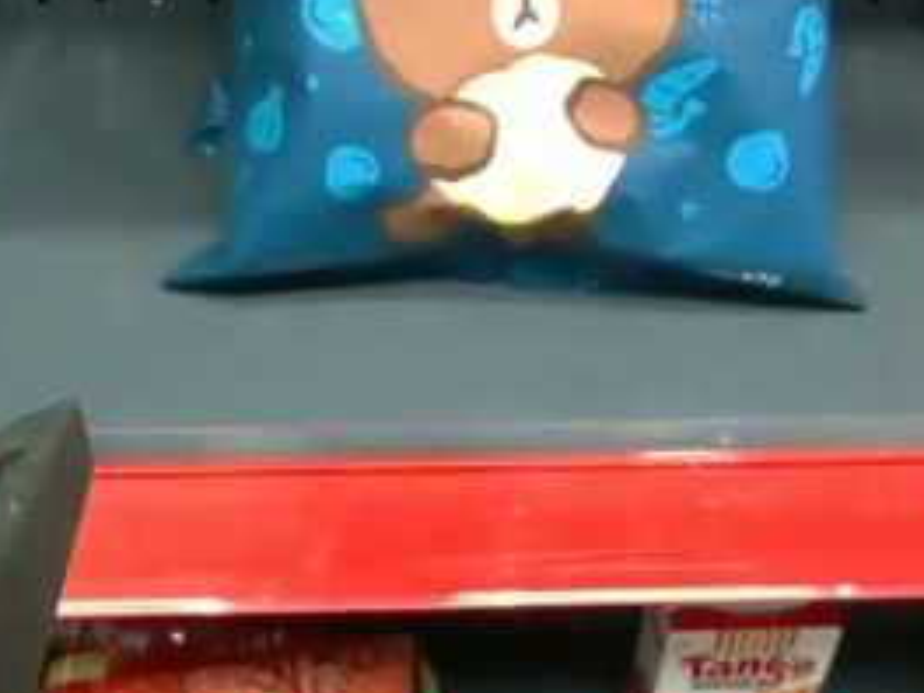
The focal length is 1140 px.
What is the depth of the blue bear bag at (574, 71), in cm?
33.0
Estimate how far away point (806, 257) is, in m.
0.344
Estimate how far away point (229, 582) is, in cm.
30.1
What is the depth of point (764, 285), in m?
0.348
